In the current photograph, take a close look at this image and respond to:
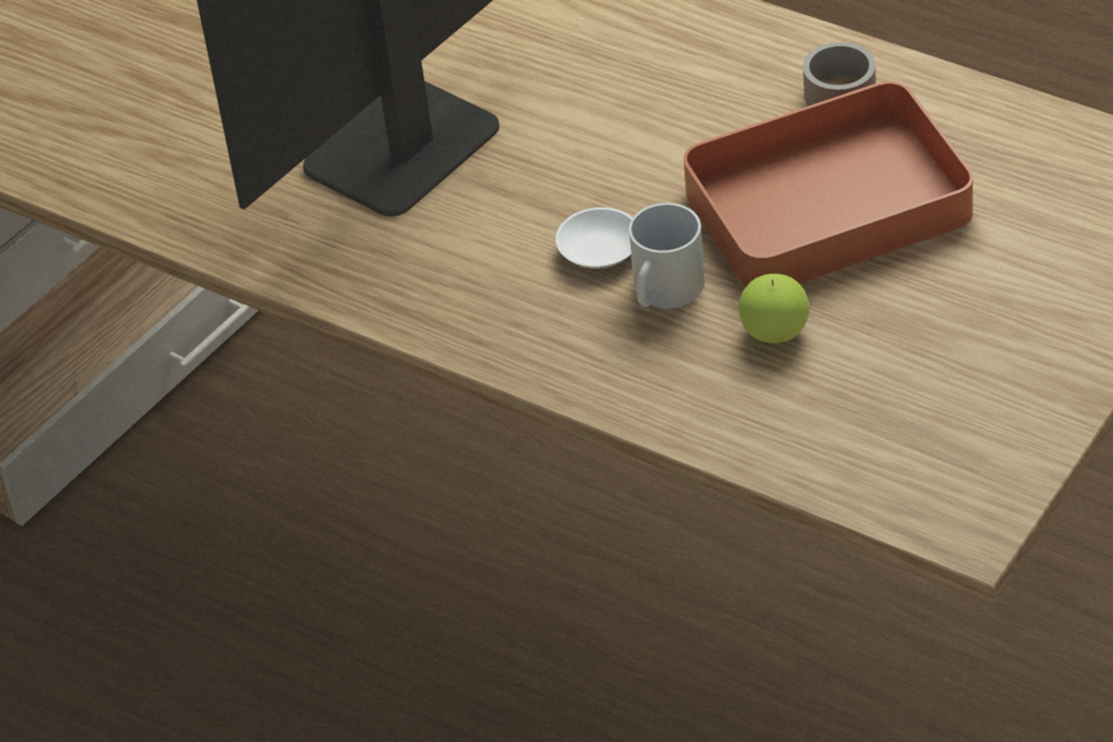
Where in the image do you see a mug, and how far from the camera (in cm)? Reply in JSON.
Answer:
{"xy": [666, 255], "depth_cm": 392.6}

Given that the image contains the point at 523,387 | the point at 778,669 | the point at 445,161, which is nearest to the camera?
the point at 523,387

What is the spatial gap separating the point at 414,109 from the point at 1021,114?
2.504ft

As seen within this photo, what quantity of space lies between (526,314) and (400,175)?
0.981ft

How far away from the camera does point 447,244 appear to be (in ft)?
13.445

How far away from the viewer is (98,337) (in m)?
5.273

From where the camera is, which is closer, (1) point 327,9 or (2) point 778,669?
(1) point 327,9

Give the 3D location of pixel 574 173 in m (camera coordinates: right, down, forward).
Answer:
(0.022, -0.249, 4.170)

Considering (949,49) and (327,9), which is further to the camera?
(949,49)

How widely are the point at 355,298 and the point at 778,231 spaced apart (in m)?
0.524

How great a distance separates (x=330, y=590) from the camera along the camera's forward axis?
4.881m

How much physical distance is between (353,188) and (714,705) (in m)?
0.985

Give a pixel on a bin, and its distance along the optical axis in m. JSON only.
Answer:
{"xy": [829, 185], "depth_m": 4.111}

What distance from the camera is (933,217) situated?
4.012 metres

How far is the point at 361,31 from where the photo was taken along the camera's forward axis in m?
4.048

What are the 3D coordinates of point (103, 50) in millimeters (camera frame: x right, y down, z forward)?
(-602, -426, 4416)

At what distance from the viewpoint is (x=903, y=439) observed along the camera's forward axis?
3.807 meters

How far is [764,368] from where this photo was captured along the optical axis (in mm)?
3904

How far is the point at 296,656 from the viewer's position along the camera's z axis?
479.9 centimetres
